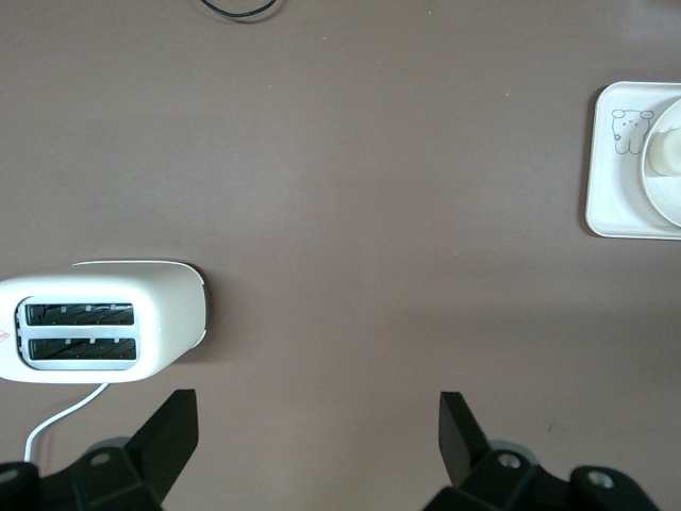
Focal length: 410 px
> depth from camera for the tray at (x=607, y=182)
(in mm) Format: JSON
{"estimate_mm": 600}
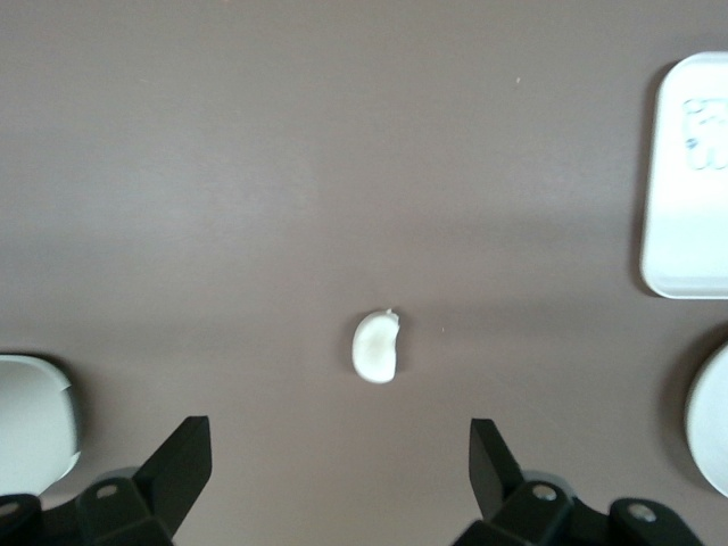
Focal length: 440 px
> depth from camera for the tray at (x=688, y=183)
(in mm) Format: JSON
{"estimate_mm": 412}
